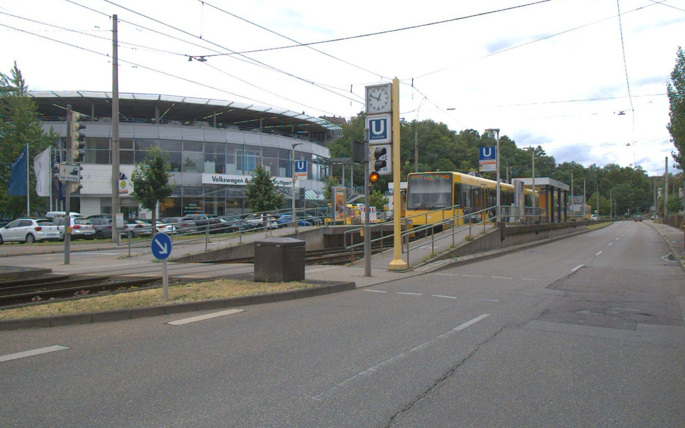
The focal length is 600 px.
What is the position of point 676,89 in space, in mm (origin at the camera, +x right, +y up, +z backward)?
(15671, 5577, -27973)

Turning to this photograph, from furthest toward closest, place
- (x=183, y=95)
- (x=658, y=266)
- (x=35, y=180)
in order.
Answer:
(x=183, y=95) → (x=35, y=180) → (x=658, y=266)

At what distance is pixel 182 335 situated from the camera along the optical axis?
716 centimetres

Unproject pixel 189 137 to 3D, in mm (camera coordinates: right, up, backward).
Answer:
(-15870, 7629, -62336)

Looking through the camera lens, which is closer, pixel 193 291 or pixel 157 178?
pixel 193 291

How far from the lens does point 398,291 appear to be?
11.6m

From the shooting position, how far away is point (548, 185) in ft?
125

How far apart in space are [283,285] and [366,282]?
8.04 ft

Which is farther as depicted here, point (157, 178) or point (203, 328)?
point (157, 178)

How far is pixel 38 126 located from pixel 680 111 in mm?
52031

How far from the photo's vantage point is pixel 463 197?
2937 centimetres

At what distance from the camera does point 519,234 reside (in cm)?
2916

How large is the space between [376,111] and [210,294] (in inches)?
318

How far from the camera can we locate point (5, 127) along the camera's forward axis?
164ft

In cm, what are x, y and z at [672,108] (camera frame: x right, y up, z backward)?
(1465, 444, -2648)

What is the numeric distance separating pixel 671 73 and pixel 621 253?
8.65 m

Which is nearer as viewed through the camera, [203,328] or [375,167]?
[203,328]

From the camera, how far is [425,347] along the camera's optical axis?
677 centimetres

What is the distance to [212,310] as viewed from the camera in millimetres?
8783

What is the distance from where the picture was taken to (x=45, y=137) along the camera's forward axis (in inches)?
2101

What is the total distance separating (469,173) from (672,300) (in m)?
21.5

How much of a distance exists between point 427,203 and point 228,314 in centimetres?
2130

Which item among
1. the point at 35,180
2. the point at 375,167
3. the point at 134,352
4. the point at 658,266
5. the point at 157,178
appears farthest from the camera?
the point at 35,180
